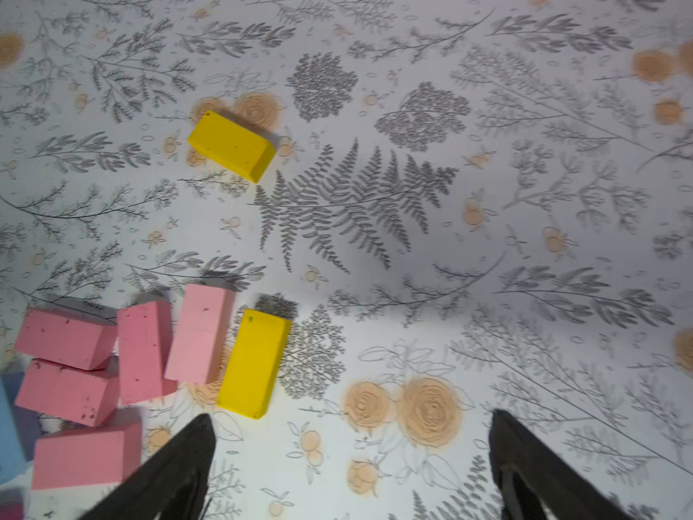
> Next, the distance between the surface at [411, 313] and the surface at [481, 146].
~13.3 cm
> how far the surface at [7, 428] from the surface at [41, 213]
~15.1 cm
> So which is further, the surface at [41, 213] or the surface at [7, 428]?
the surface at [41, 213]
